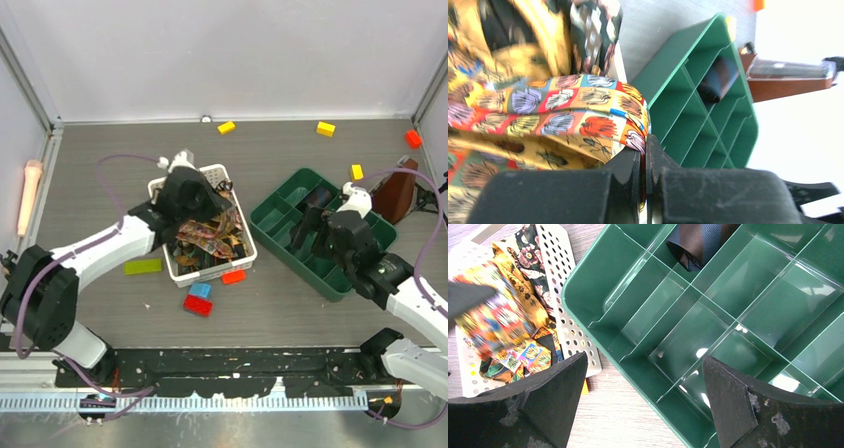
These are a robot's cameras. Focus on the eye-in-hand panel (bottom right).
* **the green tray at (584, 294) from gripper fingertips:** 17 cm.
